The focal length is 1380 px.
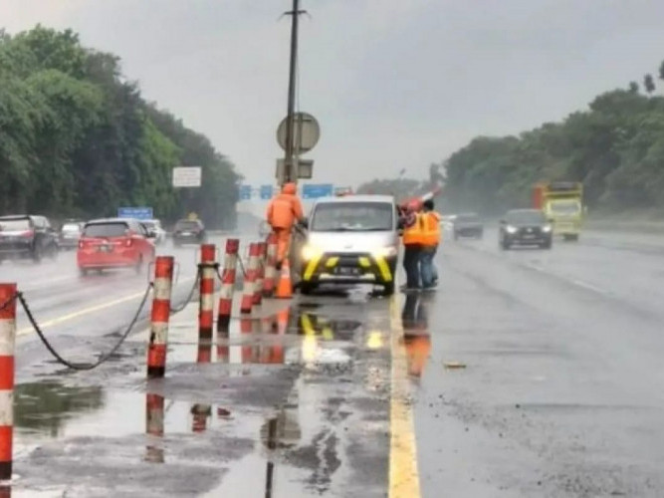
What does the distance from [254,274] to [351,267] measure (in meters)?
5.50

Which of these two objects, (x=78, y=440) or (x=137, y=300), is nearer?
(x=78, y=440)

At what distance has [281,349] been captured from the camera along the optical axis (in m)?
14.1

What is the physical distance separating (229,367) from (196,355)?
1.13 meters

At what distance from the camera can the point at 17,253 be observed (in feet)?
158

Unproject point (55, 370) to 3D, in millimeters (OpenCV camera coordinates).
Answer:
(-2454, 1073, 12235)

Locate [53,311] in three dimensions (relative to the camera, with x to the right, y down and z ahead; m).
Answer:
(-4.15, 0.93, 20.52)

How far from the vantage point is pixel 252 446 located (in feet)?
27.4

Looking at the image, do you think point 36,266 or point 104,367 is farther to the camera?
point 36,266

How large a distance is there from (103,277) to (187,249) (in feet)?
114

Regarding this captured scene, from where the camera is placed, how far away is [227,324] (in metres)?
16.5

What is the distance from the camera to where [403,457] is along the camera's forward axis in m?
8.05

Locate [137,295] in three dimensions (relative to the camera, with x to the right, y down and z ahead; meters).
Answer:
(-3.56, 0.85, 25.30)

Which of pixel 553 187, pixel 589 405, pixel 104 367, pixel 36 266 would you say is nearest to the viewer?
pixel 589 405

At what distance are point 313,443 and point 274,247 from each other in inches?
583

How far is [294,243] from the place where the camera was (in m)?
26.9

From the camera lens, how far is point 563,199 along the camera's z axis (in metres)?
70.9

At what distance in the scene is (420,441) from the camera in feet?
28.3

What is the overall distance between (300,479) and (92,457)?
131 centimetres

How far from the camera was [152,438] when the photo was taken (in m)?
8.54

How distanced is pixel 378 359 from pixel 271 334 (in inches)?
111

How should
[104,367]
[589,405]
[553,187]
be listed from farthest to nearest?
[553,187] > [104,367] > [589,405]
